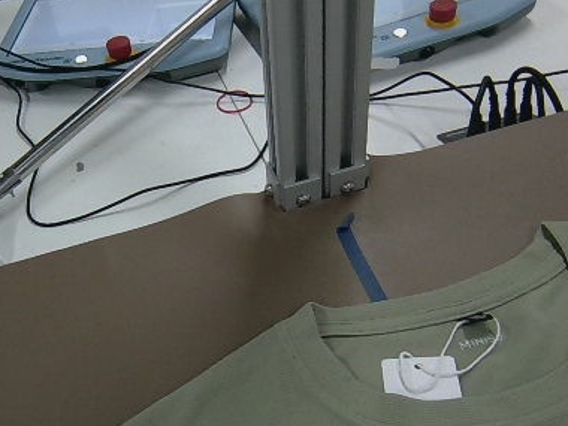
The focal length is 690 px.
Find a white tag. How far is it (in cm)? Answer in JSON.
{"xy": [434, 389], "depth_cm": 38.4}
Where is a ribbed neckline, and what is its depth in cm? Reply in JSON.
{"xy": [564, 247], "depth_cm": 43.2}
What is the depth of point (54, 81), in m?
0.827
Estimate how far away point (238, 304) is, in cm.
44.5
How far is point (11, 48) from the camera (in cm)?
85.7
